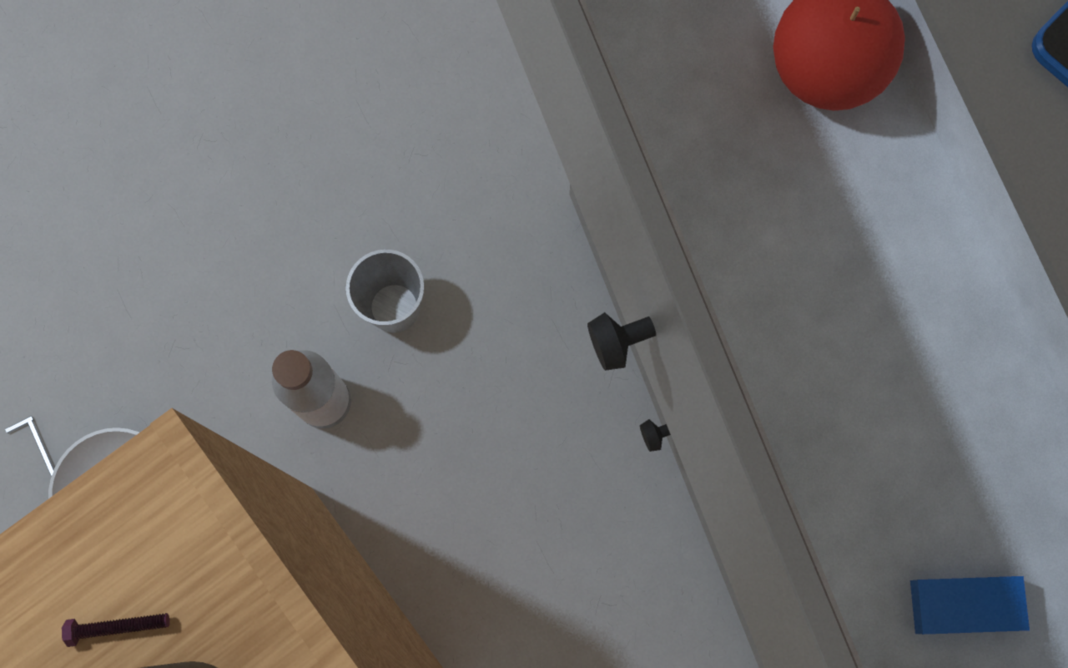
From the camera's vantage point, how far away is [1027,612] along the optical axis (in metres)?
0.624

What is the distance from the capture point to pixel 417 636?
42.95 inches

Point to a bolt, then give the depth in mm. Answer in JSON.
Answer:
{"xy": [111, 627], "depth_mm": 672}

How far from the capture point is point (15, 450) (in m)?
1.151

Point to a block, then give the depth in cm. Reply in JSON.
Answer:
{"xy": [969, 604], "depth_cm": 62.5}

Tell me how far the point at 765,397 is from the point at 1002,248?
0.481ft

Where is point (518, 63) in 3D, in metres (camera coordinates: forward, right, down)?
(1.231, -0.015, -0.261)

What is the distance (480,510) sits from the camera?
1.138 m

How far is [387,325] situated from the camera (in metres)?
1.100

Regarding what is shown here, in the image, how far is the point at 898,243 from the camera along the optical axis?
0.679 metres

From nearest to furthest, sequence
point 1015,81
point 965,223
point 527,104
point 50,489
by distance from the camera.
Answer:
point 1015,81 → point 965,223 → point 50,489 → point 527,104

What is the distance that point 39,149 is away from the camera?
3.982 feet

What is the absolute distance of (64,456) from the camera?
1122 millimetres

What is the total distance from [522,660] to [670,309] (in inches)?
25.54

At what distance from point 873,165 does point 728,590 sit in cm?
52.5

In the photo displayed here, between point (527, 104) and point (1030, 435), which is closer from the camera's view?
point (1030, 435)

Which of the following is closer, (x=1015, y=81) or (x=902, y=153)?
(x=1015, y=81)

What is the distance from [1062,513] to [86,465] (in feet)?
2.726

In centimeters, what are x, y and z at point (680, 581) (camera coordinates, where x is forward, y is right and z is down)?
(112.4, 12.9, 21.9)
